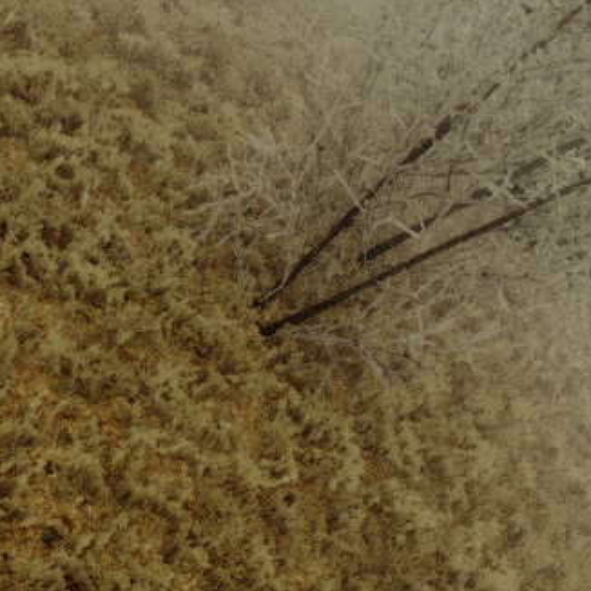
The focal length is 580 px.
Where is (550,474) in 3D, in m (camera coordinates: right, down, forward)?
(3.81, 2.61, 8.57)

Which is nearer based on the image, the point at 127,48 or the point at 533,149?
the point at 533,149

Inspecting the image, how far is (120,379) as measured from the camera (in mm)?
5266

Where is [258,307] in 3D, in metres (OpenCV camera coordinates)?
(-0.41, 0.10, 7.16)

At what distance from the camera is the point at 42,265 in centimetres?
576

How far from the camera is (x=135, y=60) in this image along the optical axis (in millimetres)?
8794

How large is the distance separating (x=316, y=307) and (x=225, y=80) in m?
4.39

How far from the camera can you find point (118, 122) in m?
7.86

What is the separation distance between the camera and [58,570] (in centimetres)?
446

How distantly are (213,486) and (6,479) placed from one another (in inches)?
62.7

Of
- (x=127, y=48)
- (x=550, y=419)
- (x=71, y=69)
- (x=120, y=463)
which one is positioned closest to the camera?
(x=120, y=463)

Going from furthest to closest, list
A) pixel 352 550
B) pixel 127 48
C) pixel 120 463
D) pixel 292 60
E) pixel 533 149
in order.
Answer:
pixel 292 60
pixel 127 48
pixel 352 550
pixel 120 463
pixel 533 149

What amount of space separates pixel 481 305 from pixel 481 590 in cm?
415

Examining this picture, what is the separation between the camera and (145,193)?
744 cm

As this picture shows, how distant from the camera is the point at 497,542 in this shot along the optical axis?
7.63m

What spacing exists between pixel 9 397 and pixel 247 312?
2.66 meters

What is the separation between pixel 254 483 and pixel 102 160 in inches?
156

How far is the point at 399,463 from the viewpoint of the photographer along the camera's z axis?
6859mm

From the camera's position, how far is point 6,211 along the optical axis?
5.77 m

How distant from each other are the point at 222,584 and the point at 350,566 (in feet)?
4.20

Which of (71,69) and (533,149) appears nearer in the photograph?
(533,149)

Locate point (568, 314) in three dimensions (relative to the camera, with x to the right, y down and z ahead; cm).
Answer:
(562, 36, 1144)

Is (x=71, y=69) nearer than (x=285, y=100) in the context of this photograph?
Yes
